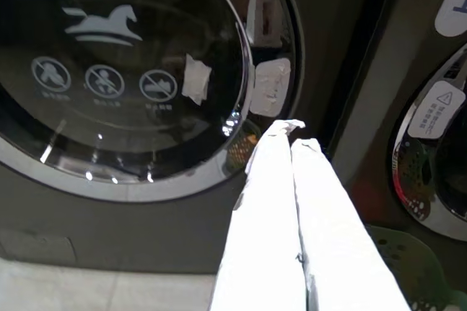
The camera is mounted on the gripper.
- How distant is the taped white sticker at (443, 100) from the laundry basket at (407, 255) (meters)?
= 0.36
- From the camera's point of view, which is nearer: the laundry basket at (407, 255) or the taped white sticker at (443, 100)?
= taped white sticker
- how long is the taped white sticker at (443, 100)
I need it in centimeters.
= 9
